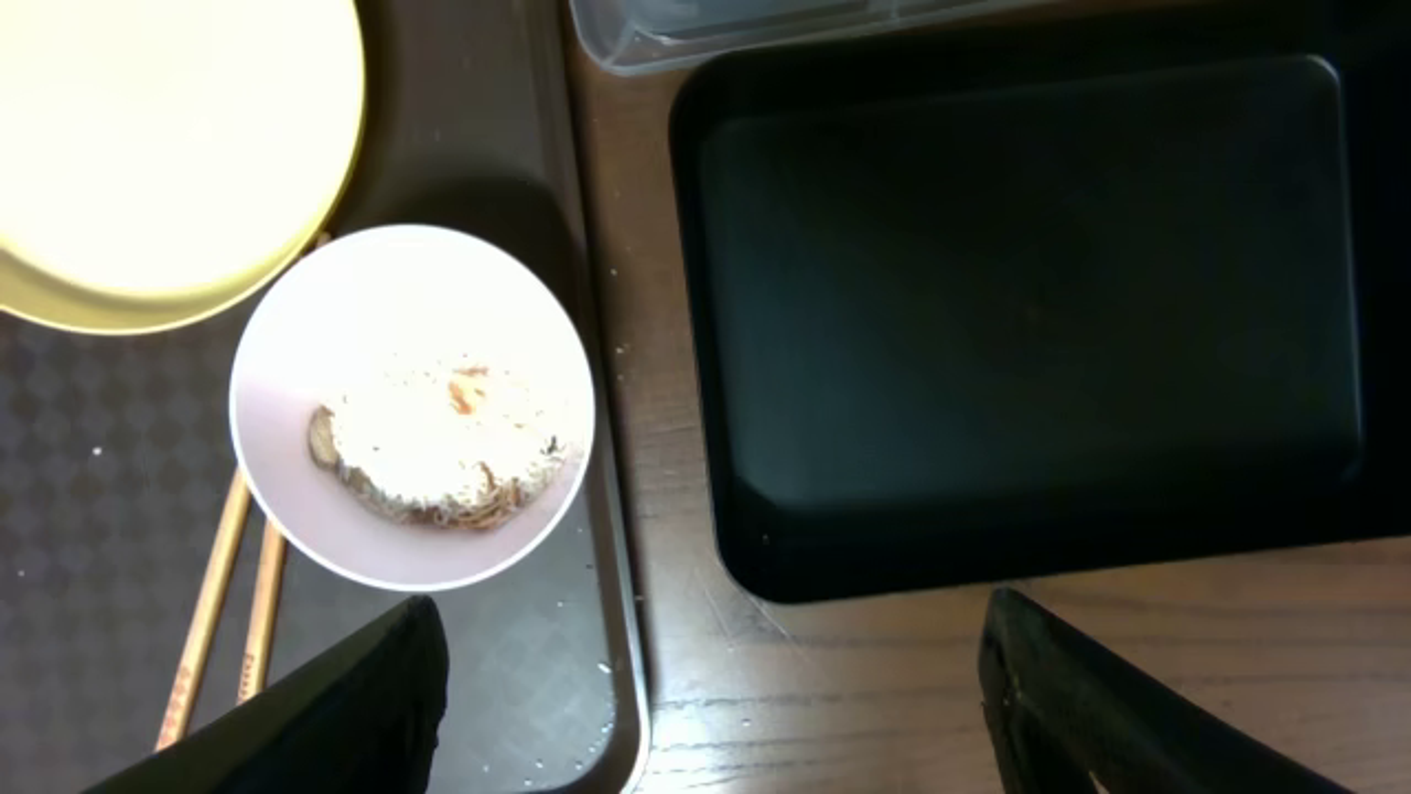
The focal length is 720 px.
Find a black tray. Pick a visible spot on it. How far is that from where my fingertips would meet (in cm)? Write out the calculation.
Where the fingertips would meet: at (697, 657), depth ≈ 9.5 cm
Black tray: at (1041, 320), depth ≈ 27.9 cm
Forward = object depth - fingertip depth = 27.9 - 9.5 = 18.4 cm
Right of the fingertips ≈ 13.4 cm
Down from the fingertips ≈ -6.3 cm
Straight-line distance = sqrt(forward^2 + right^2 + down^2) = sqrt(18.4^2 + 13.4^2 + (-6.3)^2) = 23.6 cm
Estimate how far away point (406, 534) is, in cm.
26.4
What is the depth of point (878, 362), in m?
0.280
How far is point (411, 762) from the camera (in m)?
0.085
